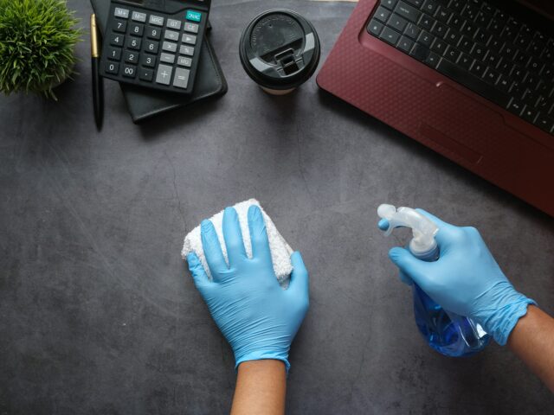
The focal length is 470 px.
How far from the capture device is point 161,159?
0.85 metres

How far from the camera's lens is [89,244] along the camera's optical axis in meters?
0.84

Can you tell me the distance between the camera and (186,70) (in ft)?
2.60

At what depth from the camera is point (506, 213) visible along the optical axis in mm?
833

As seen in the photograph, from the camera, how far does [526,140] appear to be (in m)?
0.78

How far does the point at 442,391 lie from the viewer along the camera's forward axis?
82 cm

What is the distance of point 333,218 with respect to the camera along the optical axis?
834 mm

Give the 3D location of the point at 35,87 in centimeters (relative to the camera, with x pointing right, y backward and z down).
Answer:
(-39, -76, -20)

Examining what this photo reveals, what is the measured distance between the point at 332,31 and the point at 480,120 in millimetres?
304

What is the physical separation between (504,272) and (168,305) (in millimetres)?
596

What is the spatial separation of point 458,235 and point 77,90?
0.71 m

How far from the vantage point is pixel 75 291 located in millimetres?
840

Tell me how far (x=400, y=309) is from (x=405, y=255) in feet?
0.46

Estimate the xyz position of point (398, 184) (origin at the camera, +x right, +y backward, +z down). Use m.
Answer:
(0.22, -0.84, -0.04)

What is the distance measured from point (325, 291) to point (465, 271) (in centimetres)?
23

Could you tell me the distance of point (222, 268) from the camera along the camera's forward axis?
787 mm

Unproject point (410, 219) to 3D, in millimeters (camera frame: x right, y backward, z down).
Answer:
(195, -684, 17)

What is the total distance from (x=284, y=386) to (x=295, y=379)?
6cm
